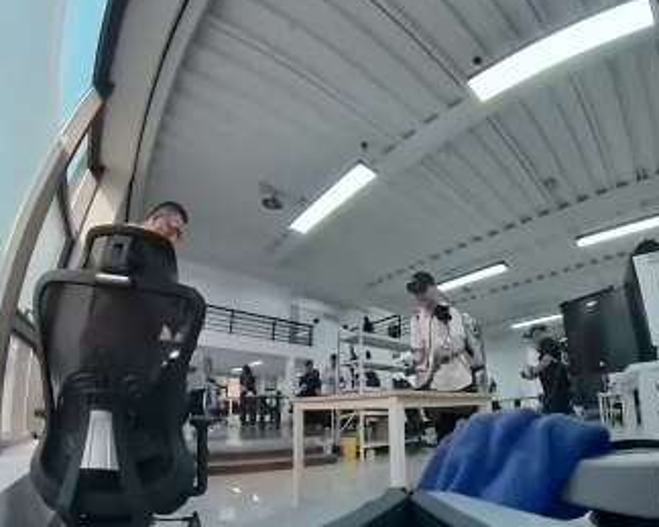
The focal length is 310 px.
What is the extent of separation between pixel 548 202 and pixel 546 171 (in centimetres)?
53.1

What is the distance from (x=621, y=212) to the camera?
8.820 ft

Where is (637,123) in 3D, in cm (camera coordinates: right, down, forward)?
(252.3, -144.7, 185.9)

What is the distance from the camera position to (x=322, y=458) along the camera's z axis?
3309 mm

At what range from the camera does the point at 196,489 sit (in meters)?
0.885

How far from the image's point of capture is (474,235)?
3.766m

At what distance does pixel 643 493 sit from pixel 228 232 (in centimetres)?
431.5

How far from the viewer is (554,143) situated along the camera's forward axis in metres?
2.348

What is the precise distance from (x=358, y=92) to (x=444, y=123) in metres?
0.696

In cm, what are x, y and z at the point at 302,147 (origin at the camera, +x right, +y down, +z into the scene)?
(-26.1, -103.7, 283.9)

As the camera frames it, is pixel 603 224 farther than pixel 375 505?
Yes

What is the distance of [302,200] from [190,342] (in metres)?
2.756

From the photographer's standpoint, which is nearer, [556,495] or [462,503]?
[462,503]

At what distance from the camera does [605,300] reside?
3.967ft

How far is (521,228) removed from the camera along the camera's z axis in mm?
3469

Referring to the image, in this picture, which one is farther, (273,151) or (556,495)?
(273,151)

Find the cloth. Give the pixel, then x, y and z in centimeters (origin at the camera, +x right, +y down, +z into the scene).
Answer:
[501, 454], at (8.5, 9.5, 11.8)

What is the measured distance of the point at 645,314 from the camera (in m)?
0.792
